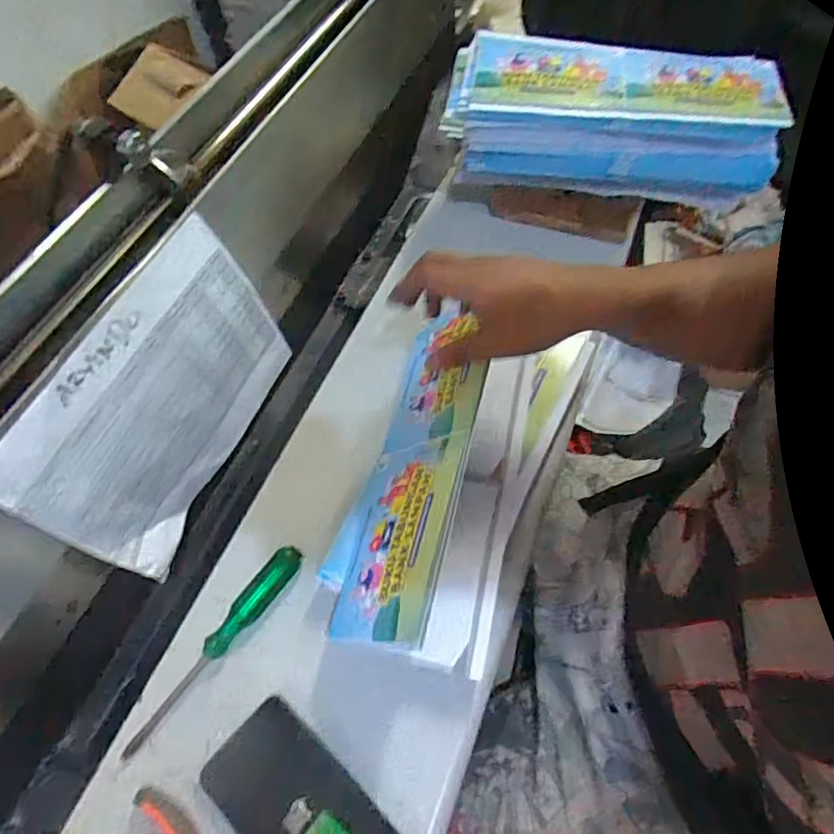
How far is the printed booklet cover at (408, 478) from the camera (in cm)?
45.5
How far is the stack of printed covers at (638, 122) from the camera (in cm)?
60.4
